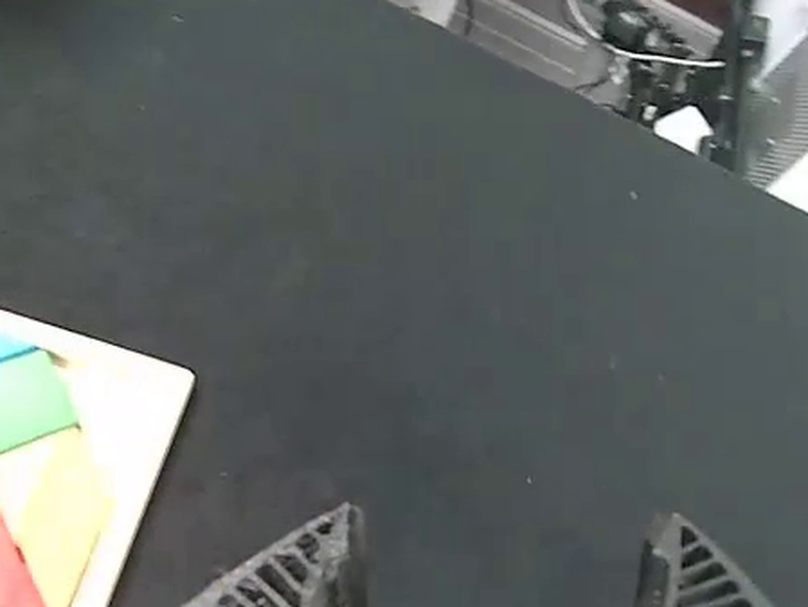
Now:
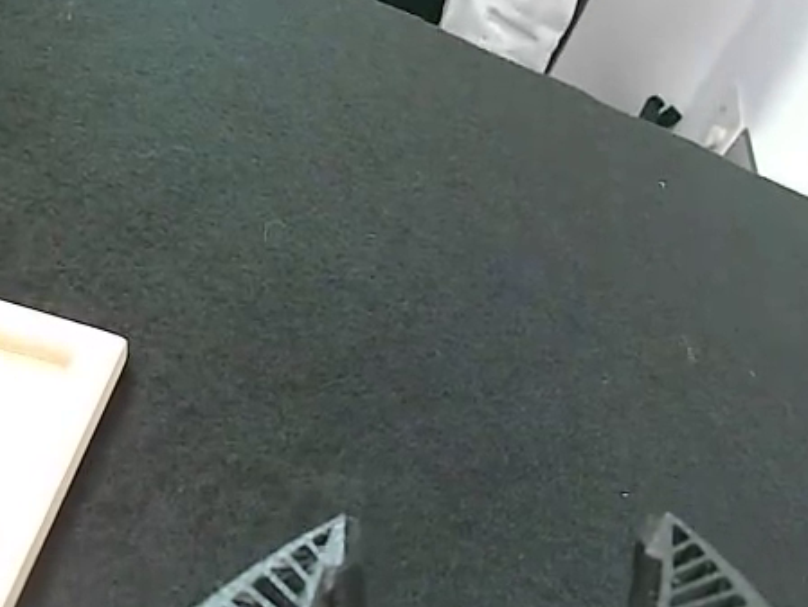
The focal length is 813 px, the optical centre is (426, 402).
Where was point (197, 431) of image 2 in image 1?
[232, 434]
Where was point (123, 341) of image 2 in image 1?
[191, 374]
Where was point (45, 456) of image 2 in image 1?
[145, 454]
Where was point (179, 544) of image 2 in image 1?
[221, 507]
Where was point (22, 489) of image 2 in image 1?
[133, 474]
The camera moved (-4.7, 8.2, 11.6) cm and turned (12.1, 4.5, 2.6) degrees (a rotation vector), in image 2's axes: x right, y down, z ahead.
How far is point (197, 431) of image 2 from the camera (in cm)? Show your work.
Match in image 1: (232, 434)
Lens distortion: small
Without the rotation = (232, 434) rotated by (-12.1, -4.5, -2.6) degrees = (161, 624)
Disparity in y = 624 - 431 = 193 px
Pixels from centre = 624 - 402 = 222 px
Depth = (focal length * move down - pixels from centre * move ahead) / disparity = (813 * 8.2 - 222 * 11.6) / 193 = (6666.6 - 2575.2) / 193 = 4091.4 / 193 = 21.2 cm
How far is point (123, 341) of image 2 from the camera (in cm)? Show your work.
Match in image 1: (191, 374)
Lens distortion: small
Without the rotation = (191, 374) rotated by (-12.1, -4.5, -2.6) degrees = (118, 562)
Disparity in y = 562 - 341 = 221 px
Pixels from centre = 562 - 402 = 160 px
Depth = (focal length * move down - pixels from centre * move ahead) / disparity = (813 * 8.2 - 160 * 11.6) / 221 = (6666.6 - 1856) / 221 = 4810.6 / 221 = 21.8 cm
